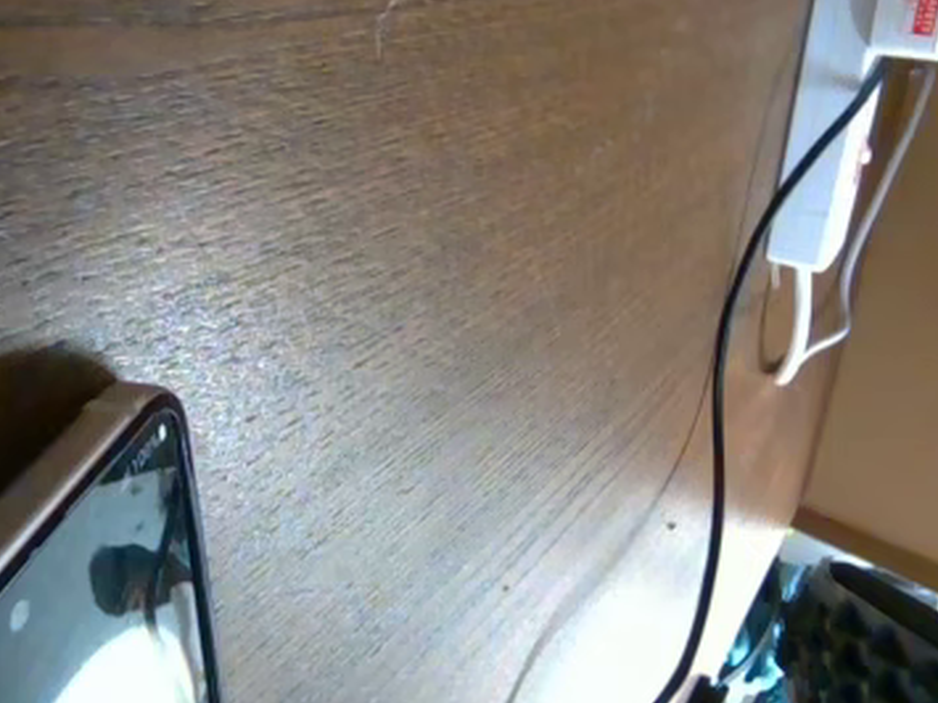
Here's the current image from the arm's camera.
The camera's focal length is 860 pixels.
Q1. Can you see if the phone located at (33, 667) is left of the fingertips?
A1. Yes.

